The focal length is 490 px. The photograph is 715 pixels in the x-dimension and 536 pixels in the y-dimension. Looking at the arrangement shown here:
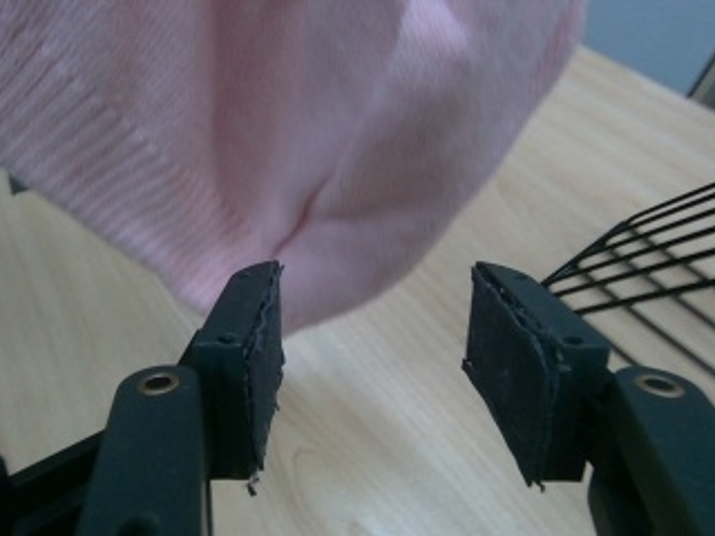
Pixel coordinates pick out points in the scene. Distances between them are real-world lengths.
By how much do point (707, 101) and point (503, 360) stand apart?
160.8cm

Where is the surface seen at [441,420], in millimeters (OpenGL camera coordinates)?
(44, -80, -257)

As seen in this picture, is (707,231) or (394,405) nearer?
(394,405)

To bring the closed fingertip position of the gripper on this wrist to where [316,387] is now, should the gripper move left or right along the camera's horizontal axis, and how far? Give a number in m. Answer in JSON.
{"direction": "left", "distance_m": 0.026}

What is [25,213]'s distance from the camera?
33.1 cm

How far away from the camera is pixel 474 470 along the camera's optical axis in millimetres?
242

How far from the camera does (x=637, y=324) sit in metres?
0.30

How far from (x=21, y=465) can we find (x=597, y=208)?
1.285ft

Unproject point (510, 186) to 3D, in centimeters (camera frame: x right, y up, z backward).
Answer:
(11.5, 6.2, -37.2)

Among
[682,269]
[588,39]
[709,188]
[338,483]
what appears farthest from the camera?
[588,39]

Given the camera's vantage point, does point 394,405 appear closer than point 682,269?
Yes

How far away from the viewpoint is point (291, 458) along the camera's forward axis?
0.24 m

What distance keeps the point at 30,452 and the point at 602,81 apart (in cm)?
53.7

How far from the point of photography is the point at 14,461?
0.755ft

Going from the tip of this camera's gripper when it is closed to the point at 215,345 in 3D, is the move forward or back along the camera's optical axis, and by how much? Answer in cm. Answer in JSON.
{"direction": "back", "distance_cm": 4.3}

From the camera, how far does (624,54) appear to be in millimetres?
1349

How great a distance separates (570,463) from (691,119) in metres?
0.48

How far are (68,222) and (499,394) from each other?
33.3 cm

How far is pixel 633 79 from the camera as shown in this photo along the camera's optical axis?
0.48 m

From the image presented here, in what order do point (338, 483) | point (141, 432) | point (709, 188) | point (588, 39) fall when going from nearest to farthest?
1. point (141, 432)
2. point (338, 483)
3. point (709, 188)
4. point (588, 39)

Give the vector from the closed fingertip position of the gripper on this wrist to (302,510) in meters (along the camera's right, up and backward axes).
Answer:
(-0.029, -0.107, -0.113)

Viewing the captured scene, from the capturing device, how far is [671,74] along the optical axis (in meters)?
1.29

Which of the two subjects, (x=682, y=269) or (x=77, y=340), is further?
(x=682, y=269)

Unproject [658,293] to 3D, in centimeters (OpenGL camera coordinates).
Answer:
(18.4, -1.6, -30.5)

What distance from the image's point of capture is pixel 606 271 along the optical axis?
0.33m

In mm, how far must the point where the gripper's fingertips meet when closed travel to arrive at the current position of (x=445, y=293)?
202

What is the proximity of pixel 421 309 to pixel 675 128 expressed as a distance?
0.31 m
